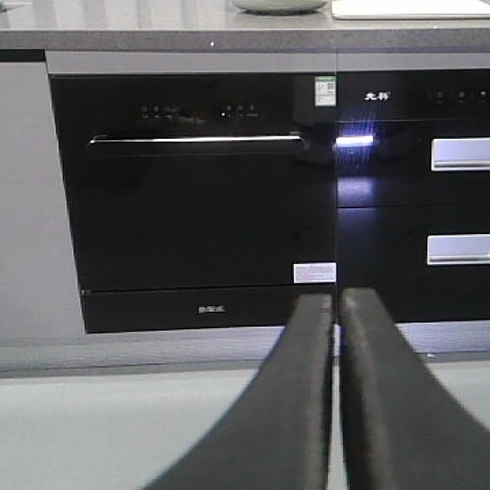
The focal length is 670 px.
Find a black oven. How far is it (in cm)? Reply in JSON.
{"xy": [200, 176], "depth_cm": 147.5}
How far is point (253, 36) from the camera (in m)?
1.373
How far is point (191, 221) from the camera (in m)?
1.512
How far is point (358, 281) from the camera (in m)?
1.600
